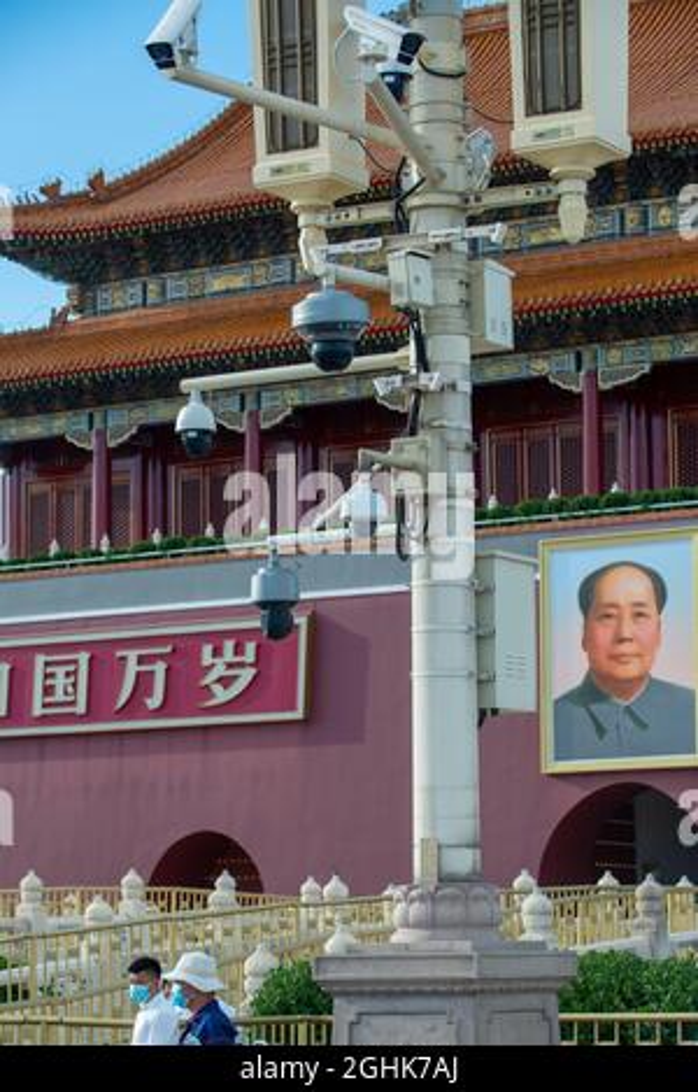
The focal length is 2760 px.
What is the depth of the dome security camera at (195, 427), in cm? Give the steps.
Edges: (197, 391), (196, 456)
Actual span ≈ 34.9 cm
Span in the image = sqrt((197 - 196)^2 + (456 - 391)^2) = 65 px
Distance = focal length * actual span / span in the image = 2760 * 34.9 / 65 = 1481.9 cm
